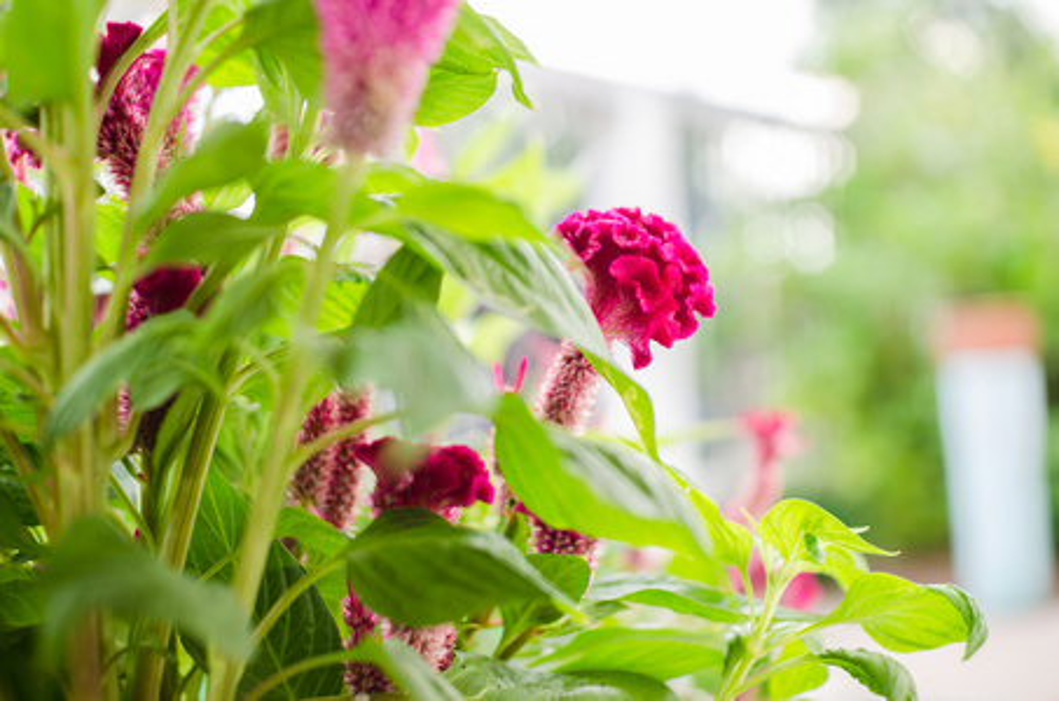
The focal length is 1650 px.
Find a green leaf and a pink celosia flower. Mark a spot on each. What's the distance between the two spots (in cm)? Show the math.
Green leaf: at (536, 304), depth: about 54.9 cm
Pink celosia flower: at (134, 106), depth: about 64.0 cm
Offset across the image: about 17.5 cm
Depth offset = 64.0 - 54.9 = 9.1 cm
Straight-line distance = sqrt(offset across the image^2 + depth offset^2) = sqrt(17.5^2 + 9.1^2) = 19.7 cm
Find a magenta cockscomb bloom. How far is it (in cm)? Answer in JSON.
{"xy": [136, 314], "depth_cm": 64.6}
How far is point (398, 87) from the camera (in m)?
0.492
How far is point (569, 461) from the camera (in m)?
0.527
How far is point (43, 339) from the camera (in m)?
0.577
